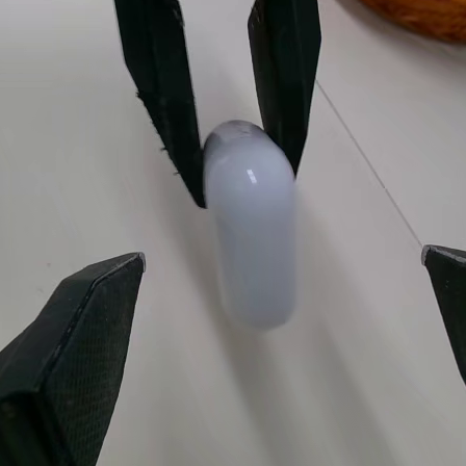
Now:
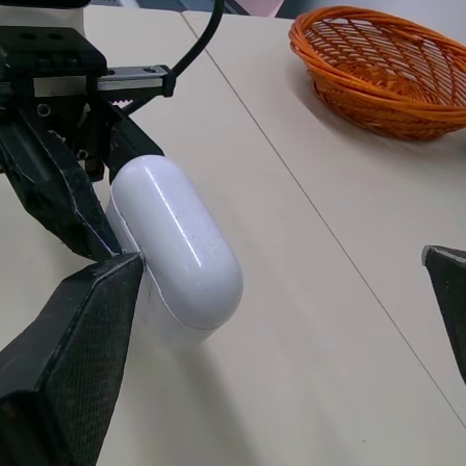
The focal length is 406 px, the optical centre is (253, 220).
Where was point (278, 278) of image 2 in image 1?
hidden
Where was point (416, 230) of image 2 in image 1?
[454, 148]
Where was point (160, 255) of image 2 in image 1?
moved
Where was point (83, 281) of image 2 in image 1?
on the gripper
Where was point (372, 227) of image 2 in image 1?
[405, 142]
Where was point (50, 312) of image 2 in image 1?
on the gripper
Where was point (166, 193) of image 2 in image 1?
moved
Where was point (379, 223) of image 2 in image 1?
[412, 137]
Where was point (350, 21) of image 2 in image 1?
out of view
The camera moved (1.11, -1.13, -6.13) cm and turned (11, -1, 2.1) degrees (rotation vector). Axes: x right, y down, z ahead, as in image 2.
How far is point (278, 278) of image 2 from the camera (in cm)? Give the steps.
Same point in image 1: hidden, so can't triangulate
Depth ≈ 31.4 cm
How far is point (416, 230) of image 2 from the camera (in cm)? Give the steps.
Same point in image 1: (454, 148)
Lens distortion: small
Corrected for the turn = (454, 148) rotated by (-11, 1, -2.1) degrees = (458, 219)
Disparity in x = 458 − 416 = 42 px
Pixels from centre = 458 − 253 = 205 px
Depth = (focal length × move right − pixels from centre × move ahead) ÷ disparity = (406 × 1.11 − 205 × (-6.13)) ÷ 42 = (450.66 − (-1256.65)) ÷ 42 = 1707.31 ÷ 42 = 40.7 cm
